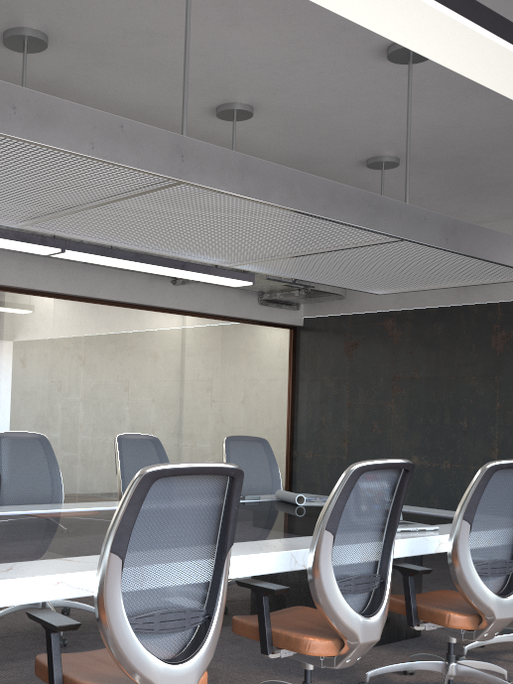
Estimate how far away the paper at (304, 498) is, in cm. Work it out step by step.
Edge pixels: (274, 494), (326, 502)
Physical size ~ 35.2 cm
Size in pixels = sqrt((326 - 274)**2 + (502 - 494)**2) = 53 px
Focal length ~ 880 px
Depth = focal length * physical size / size in pixels = 880 * 35.2 / 53 = 584.5 cm
